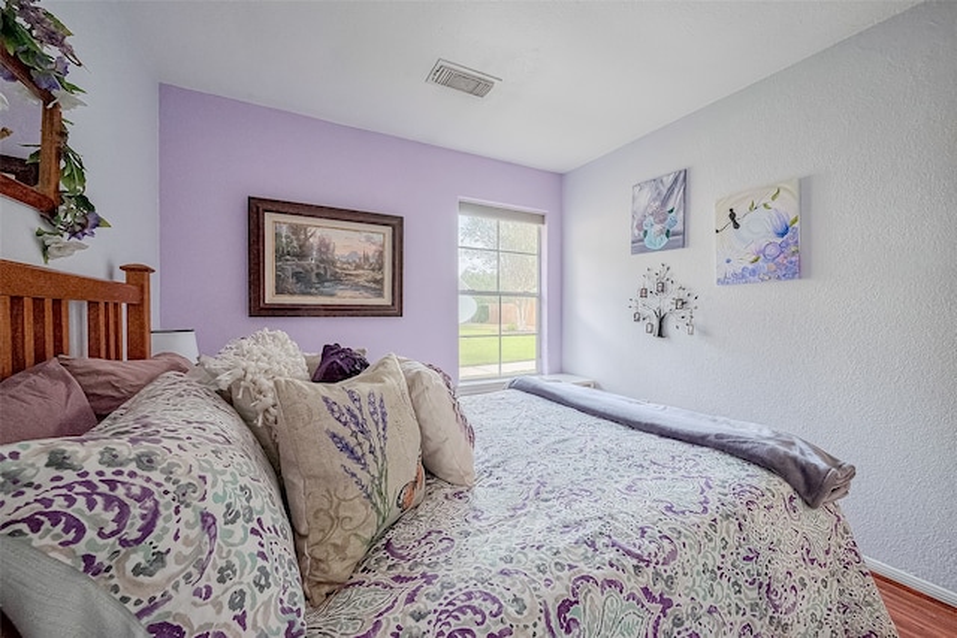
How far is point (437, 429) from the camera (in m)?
1.132
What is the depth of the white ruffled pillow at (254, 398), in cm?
88.1
